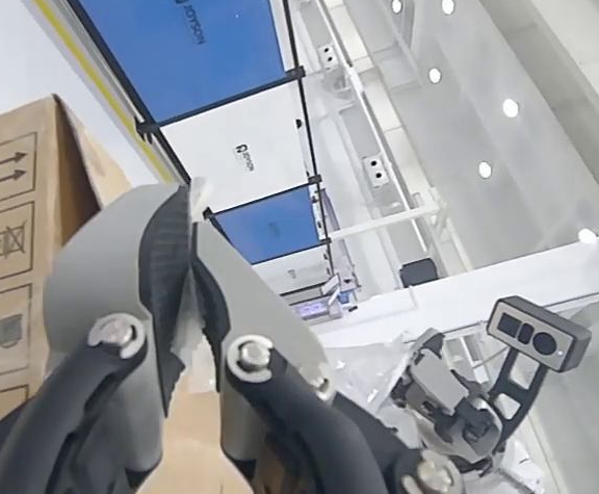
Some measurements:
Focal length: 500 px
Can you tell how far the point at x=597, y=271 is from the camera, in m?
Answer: ~5.475 m
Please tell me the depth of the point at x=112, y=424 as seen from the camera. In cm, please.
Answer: ~8.3 cm
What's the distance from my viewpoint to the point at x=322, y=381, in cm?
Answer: ~9.1 cm
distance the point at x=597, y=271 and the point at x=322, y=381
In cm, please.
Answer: ~610.0 cm
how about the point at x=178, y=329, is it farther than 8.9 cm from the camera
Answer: yes
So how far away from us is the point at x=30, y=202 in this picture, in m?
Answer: ~0.186 m
